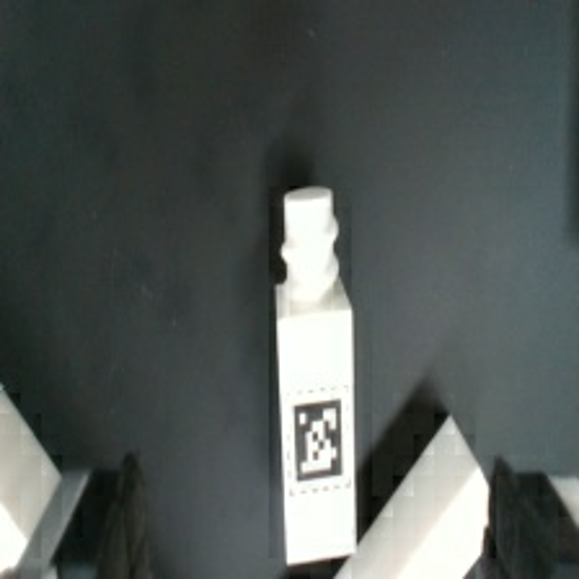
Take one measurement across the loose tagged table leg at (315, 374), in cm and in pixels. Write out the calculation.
Physical size ≈ 3.0 cm
Edges: (277, 376), (352, 374)
Size in the image = √((352 - 277)² + (376 - 374)²) = 75 px
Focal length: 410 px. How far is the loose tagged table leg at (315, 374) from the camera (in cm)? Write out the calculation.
Distance from the camera = focal length · physical size / size in the image = 410 · 3.0 / 75 = 16.4 cm
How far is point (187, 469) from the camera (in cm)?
20.1
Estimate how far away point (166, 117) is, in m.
0.18
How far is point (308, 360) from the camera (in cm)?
16.3
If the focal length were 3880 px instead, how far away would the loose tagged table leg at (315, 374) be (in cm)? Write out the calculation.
Distance from the camera = focal length · physical size / size in the image = 3880 · 3.0 / 75 = 155.2 cm
